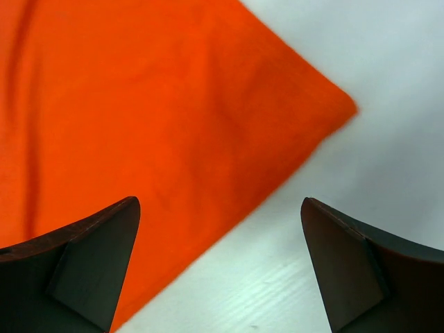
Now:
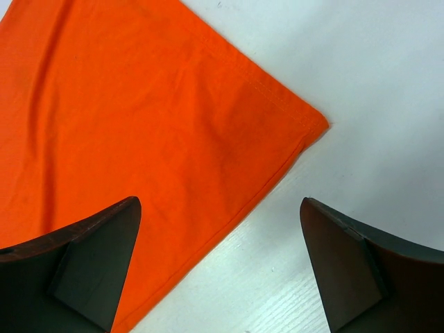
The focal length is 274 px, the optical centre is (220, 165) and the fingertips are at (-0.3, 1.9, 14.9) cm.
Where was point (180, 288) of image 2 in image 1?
[182, 280]
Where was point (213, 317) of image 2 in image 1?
[218, 311]
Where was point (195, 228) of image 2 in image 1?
[201, 217]
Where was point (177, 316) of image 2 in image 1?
[179, 308]
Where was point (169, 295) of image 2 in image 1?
[170, 286]
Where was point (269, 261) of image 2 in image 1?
[282, 255]
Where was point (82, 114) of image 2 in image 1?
[69, 83]
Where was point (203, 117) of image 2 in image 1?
[214, 94]
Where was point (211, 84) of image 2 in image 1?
[224, 57]
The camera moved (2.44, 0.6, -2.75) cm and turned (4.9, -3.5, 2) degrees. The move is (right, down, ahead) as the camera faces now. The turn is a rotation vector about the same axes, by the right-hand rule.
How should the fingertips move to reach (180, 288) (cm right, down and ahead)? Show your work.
Same point in image 1: (182, 280)
Lens distortion: small
Corrected for the turn = (182, 280) rotated by (-4.9, 3.5, -2) degrees = (202, 309)
Disparity in x = 202 − 180 = 22 px
Pixels from centre = 202 − 220 = -18 px
Depth = (focal length × move right − pixels from centre × move ahead) / disparity = (274 × 2.44 − (-18) × (-2.75)) / 22 = (668.56 − 49.5) / 22 = 619.06 / 22 = 28.1 cm
Right of the camera = (x − centre x) × depth / focal length = (180 − 220) × 28.1 / 274 = -4.1 cm
Down from the camera = (y − centre y) × depth / focal length = (288 − 165) × 28.1 / 274 = 12.6 cm
From the fingertips = (right, down, depth) − fingertips = (-4.1, 12.6, 28.1) − (-0.3, 1.9, 14.9) = (-3.8, 10.7, 13.2) cm
Would the fingertips close on that exact spot? no
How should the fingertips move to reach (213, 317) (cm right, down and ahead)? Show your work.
Same point in image 1: (218, 311)
Lens distortion: small
Corrected for the turn = (218, 311) rotated by (-4.9, 3.5, -2) degrees = (241, 343)
Disparity in x = 241 − 213 = 28 px
Pixels from centre = 241 − 220 = 21 px
Depth = (focal length × move right − pixels from centre × move ahead) / disparity = (274 × 2.44 − 21 × (-2.75)) / 28 = (668.56 − (-57.75)) / 28 = 726.31 / 28 = 25.9 cm
Right of the camera ≈ -0.7 cm
Down from the camera ≈ 14.5 cm
From the fingertips = (right, down, depth) − fingertips = (-0.7, 14.5, 25.9) − (-0.3, 1.9, 14.9) = (-0.4, 12.6, 11.0) cm
Would the fingertips close on that exact spot? no
